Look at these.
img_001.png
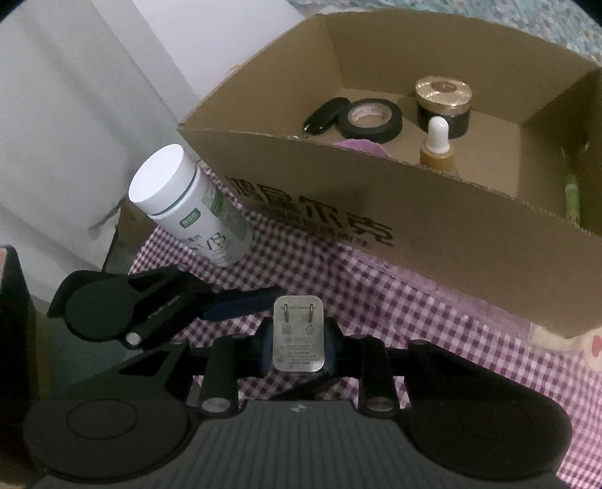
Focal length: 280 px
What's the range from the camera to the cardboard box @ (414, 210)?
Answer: Roughly 5 in.
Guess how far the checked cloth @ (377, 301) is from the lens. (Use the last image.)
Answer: I'd say 7 in.
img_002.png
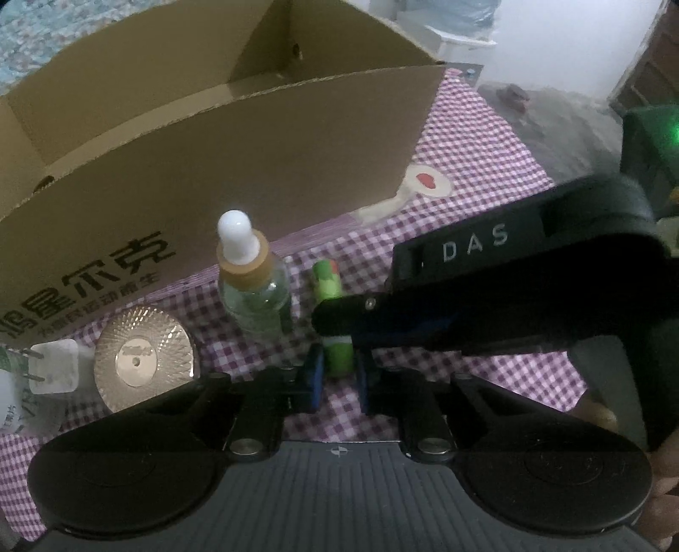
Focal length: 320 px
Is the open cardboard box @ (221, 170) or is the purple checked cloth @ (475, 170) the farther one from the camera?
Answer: The purple checked cloth.
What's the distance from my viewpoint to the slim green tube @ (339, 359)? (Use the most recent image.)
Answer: The camera is 6 in from the slim green tube @ (339, 359).
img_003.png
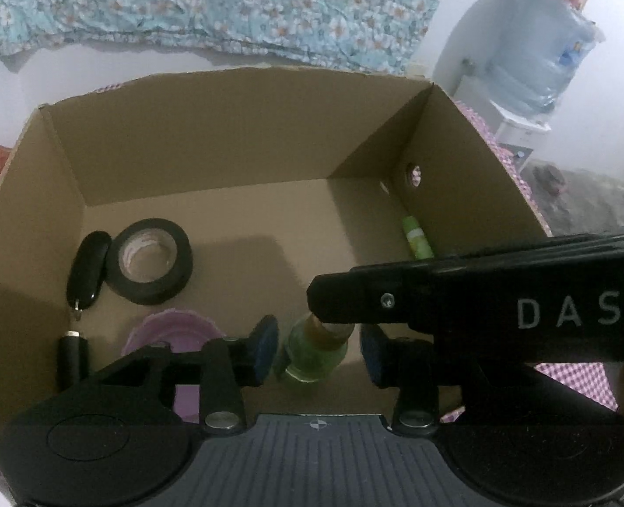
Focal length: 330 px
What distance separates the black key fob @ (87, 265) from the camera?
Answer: Roughly 8 in from the viewpoint.
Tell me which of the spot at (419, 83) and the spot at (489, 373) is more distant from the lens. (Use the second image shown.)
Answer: The spot at (489, 373), it's more distant.
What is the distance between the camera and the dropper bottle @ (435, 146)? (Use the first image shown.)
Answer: Roughly 5 in from the viewpoint.
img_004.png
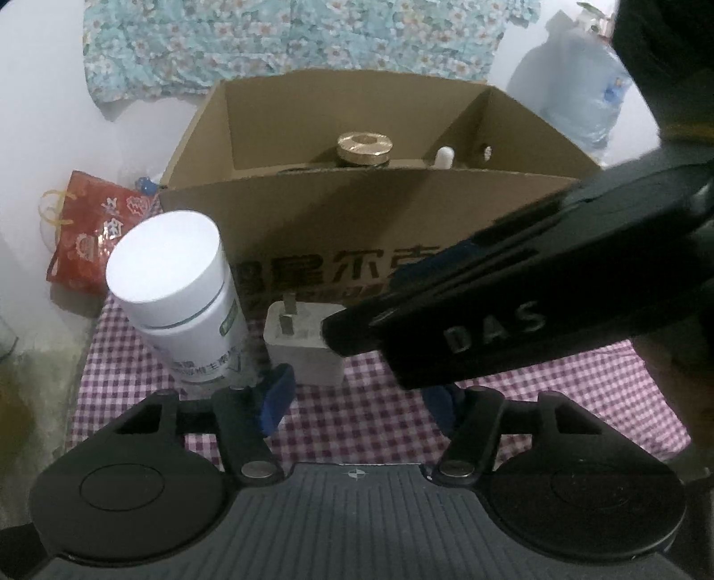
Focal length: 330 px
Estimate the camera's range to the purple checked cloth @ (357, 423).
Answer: That's 7 in.
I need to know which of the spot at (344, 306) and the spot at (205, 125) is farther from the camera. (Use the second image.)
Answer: That's the spot at (344, 306).
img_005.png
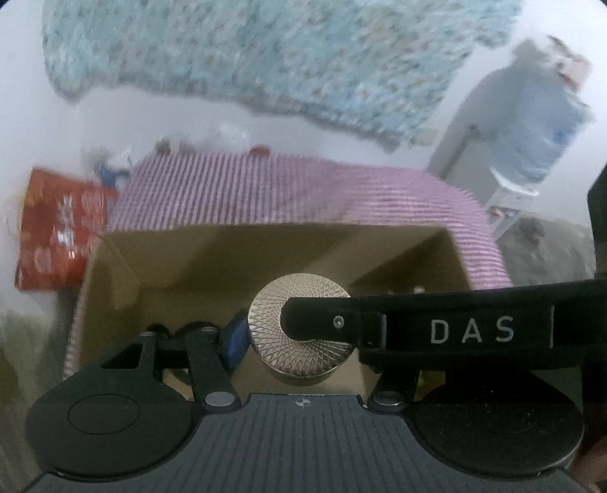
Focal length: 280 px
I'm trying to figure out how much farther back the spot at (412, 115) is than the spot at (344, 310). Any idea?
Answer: Estimated 27 in.
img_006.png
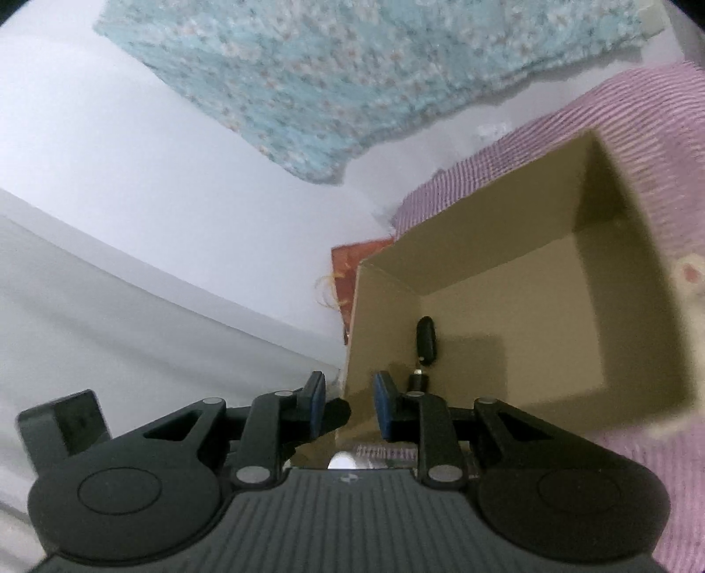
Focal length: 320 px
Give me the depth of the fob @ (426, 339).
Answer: It's about 15 in away.
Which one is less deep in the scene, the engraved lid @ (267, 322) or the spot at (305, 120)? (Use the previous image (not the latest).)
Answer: Should be the engraved lid @ (267, 322).
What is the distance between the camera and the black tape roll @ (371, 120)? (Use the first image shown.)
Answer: 10 in, roughly.
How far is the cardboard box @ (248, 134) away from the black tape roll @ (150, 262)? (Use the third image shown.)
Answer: roughly 5 in
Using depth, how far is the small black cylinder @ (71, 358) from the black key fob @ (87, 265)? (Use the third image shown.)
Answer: 3 in
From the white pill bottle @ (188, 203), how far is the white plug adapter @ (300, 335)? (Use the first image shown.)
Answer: Best guess: 4 in.
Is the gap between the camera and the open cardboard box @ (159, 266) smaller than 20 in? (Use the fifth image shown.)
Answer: Yes
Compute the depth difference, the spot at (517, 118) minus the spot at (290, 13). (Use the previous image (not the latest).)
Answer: Depth difference is 5 in.
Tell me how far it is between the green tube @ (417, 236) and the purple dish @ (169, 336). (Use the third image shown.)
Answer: It comes to 8 in.
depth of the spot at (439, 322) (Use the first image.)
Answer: The camera is 7 in from the spot at (439, 322).
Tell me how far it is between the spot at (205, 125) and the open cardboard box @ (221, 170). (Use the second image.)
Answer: Best guess: 1 in.
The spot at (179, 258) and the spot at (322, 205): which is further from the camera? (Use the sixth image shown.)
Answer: The spot at (322, 205) is farther.
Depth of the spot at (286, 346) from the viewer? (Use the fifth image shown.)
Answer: It's roughly 4 in from the lens.
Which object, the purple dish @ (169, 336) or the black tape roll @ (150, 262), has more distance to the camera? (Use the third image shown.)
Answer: That would be the black tape roll.
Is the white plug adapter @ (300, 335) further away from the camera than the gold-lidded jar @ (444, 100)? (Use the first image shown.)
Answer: No
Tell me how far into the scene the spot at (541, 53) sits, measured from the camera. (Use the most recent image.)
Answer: Its depth is about 20 in.
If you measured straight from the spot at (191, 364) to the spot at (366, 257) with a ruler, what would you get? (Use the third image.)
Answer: approx 7 in
